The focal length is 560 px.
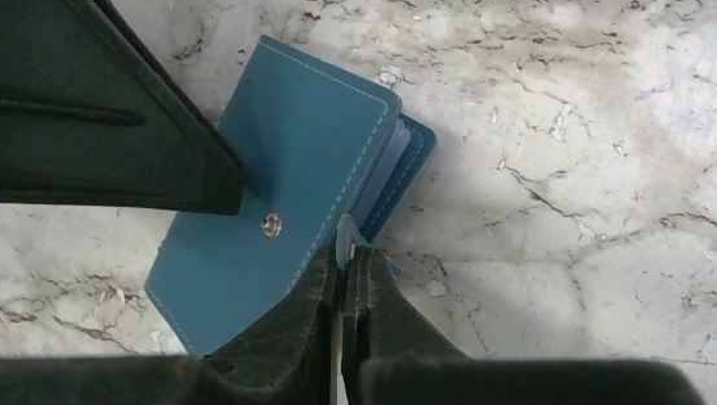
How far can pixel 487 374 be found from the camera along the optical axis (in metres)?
0.033

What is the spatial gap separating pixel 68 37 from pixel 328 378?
4.30 inches

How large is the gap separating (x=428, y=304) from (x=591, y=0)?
110mm

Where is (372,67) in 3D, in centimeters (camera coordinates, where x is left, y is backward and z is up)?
(-0.5, -19.4, 4.7)

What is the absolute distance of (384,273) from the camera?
123mm

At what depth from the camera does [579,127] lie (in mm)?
170

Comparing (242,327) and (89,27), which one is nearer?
(89,27)

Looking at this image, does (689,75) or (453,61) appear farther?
(453,61)

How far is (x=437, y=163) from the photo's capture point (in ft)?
0.610

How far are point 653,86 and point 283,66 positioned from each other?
112mm

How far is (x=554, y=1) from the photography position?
0.564ft

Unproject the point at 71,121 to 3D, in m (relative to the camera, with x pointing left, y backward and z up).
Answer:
(0.074, -0.146, 0.021)

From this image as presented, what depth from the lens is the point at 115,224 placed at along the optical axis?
23.6cm

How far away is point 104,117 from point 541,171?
0.127m

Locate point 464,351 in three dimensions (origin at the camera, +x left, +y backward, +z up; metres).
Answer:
(-0.035, -0.182, -0.049)

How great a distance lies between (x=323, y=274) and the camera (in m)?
0.122

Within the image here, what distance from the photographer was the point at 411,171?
16.8 cm

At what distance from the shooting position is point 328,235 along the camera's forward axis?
0.158 m

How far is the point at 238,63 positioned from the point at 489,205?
0.109 meters

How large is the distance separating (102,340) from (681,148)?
229 mm
